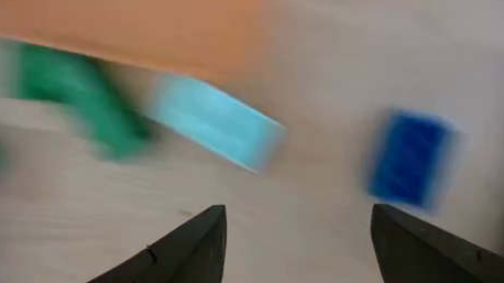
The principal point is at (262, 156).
Q: Work out the vector from the gripper's fingertips to the teal card, giving x, y, z in inches along the camera axes x right, y down, z forward.
A: (-1.4, -1.5, 3.7)
